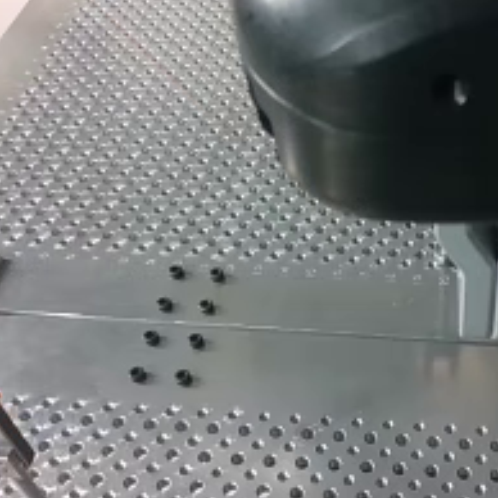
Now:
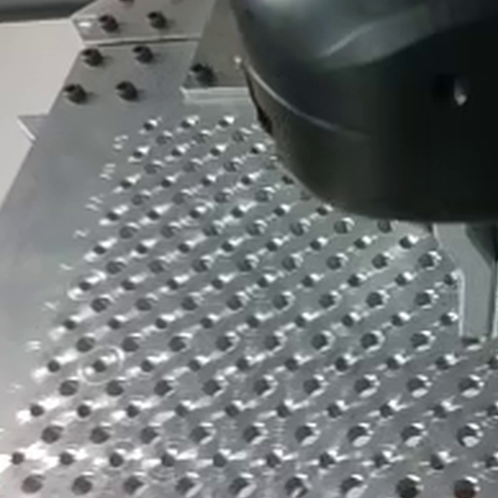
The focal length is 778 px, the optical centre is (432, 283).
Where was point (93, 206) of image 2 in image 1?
out of view
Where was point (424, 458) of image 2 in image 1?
out of view
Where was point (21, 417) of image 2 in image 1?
out of view
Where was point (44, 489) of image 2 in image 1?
out of view
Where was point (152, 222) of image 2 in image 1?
out of view
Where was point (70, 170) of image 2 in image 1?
out of view
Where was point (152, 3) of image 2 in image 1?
out of view
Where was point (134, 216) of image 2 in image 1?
out of view
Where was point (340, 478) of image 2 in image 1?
out of view
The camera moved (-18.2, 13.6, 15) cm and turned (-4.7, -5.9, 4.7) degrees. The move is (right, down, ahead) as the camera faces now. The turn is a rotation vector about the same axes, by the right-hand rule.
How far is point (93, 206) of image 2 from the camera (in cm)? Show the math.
Match in image 1: out of view, so can't triangulate
Estimated depth ≈ 37.1 cm
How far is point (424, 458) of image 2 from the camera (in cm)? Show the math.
Match in image 1: out of view, so can't triangulate
Estimated depth ≈ 27.8 cm
